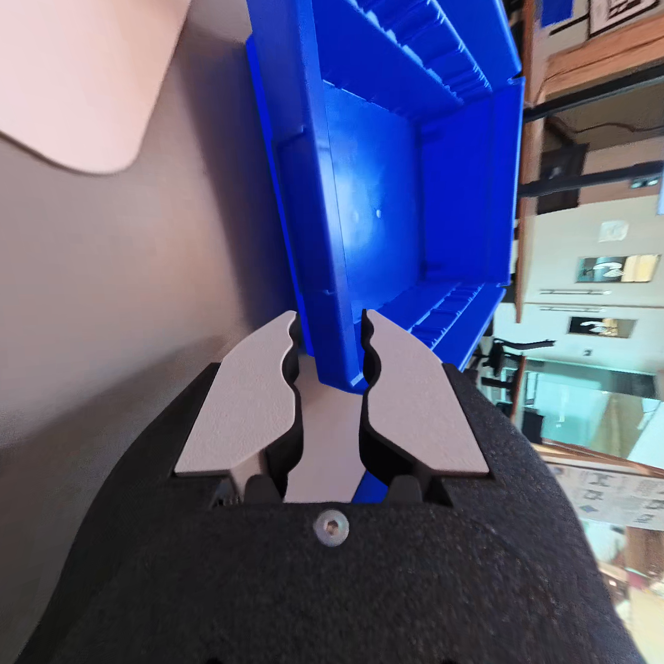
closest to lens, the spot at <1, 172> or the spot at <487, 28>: The spot at <1, 172>
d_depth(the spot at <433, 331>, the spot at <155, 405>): 0.102 m
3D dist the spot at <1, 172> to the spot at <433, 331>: 0.246 m
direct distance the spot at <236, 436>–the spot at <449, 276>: 0.366 m
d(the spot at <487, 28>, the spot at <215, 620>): 0.312 m
